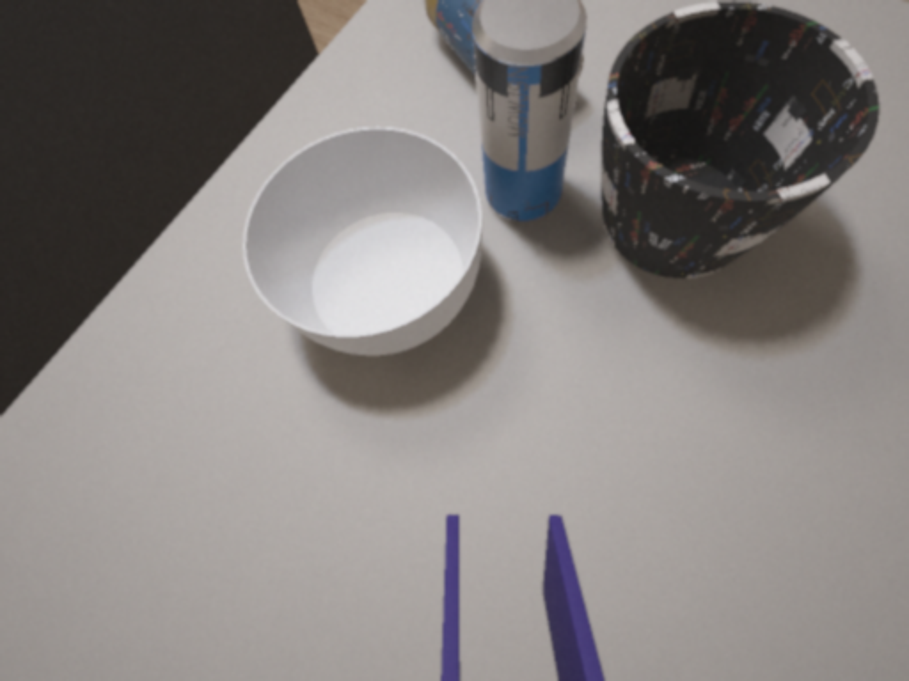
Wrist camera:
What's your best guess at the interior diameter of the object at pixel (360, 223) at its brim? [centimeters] Approximately 13.1 centimeters.
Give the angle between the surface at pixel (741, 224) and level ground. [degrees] Approximately 84°.
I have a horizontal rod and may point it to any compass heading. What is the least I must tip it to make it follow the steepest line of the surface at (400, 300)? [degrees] Approximately 0°.
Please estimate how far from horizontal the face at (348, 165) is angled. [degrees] Approximately 83°.
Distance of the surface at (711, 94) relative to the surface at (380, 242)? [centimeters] Approximately 22.4 centimeters.
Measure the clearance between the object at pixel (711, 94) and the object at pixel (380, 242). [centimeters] Approximately 7.0 centimeters.
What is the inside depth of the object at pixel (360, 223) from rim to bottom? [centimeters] Approximately 6.5 centimeters.
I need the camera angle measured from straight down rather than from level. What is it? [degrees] Approximately 21°.
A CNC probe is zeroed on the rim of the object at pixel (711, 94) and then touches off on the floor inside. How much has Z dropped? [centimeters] Approximately 9.8 centimeters.
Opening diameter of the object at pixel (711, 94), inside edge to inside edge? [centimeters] Approximately 11.3 centimeters.
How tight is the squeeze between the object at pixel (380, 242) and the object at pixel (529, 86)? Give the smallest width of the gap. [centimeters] Approximately 2.0 centimeters.
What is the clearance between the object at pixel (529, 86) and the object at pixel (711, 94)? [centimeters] Approximately 1.4 centimeters.
